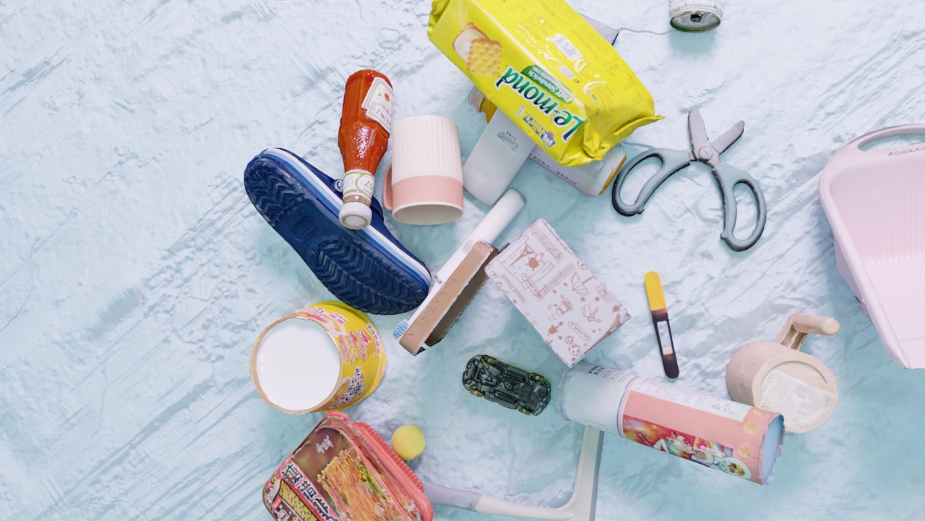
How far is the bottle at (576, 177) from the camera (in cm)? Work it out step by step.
Opposite edges: (468, 99), (624, 162)
Actual size across the view ≈ 19.2 cm
Apparent size = √((624 − 468)² + (162 − 99)²) = 168 px
Focal length ≈ 660 px
Distance from the camera = focal length × actual size ÷ apparent size = 660 × 19.2 ÷ 168 = 75.4 cm
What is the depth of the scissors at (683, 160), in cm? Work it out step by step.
Opposite edges: (616, 176), (765, 223)
Actual size across the view ≈ 17.7 cm
Apparent size = √((765 − 616)² + (223 − 176)²) = 156 px
Distance from the camera = focal length × actual size ÷ apparent size = 660 × 17.7 ÷ 156 = 74.9 cm
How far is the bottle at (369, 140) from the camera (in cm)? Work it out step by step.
Opposite edges: (374, 70), (349, 229)
Actual size across the view ≈ 18.2 cm
Apparent size = √((374 − 349)² + (229 − 70)²) = 161 px
Distance from the camera = focal length × actual size ÷ apparent size = 660 × 18.2 ÷ 161 = 74.6 cm
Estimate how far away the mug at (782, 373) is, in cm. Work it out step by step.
Opposite edges: (794, 313), (794, 433)
Actual size across the view ≈ 12.4 cm
Apparent size = 433 − 313 = 120 px
Distance from the camera = focal length × actual size ÷ apparent size = 660 × 12.4 ÷ 120 = 68.2 cm
